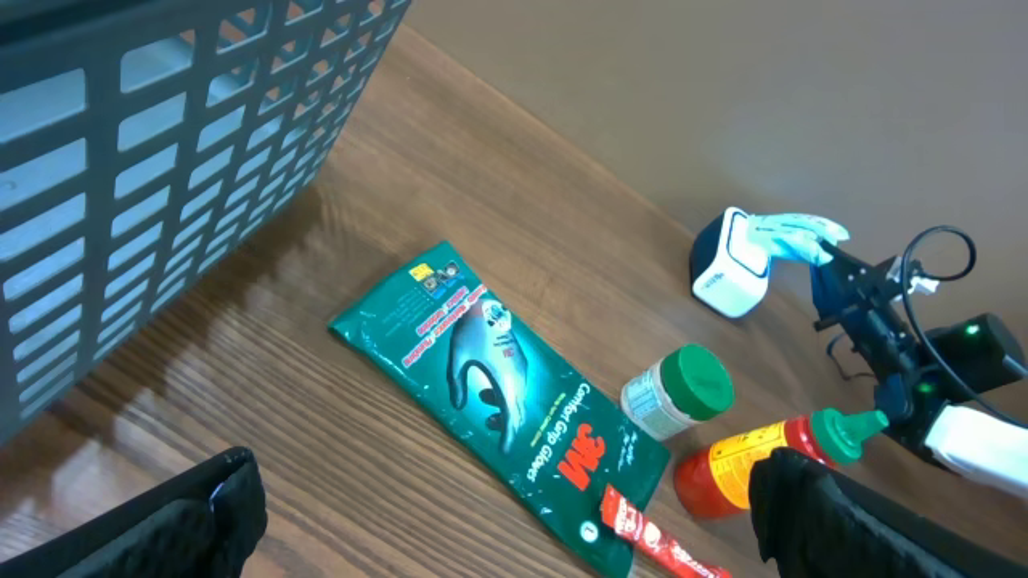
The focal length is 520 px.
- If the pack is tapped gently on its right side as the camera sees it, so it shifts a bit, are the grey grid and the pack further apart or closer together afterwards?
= closer together
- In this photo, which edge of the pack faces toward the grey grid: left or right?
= left
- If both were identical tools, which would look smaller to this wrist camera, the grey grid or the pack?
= the pack
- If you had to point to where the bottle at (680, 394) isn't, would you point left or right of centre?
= left
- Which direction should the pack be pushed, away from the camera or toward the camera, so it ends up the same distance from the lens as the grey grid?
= toward the camera
